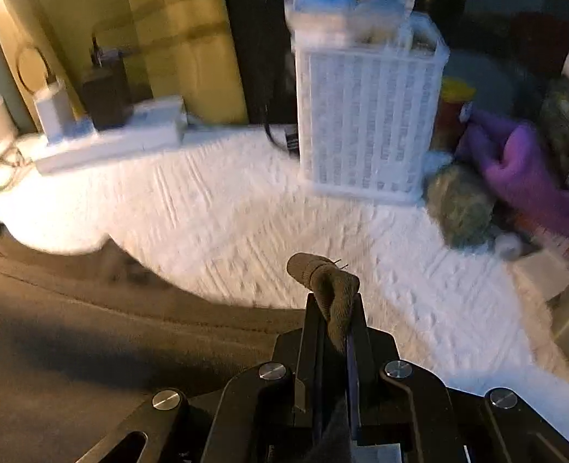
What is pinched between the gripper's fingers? The gripper is pinching a bunched-up piece of dark brownish fabric.
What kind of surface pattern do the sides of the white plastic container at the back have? A grid of small openings
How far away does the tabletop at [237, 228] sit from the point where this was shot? 237 mm
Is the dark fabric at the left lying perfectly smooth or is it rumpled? It is rumpled, with raised folds and creases.
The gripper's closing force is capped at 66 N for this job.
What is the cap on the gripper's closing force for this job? 66 N
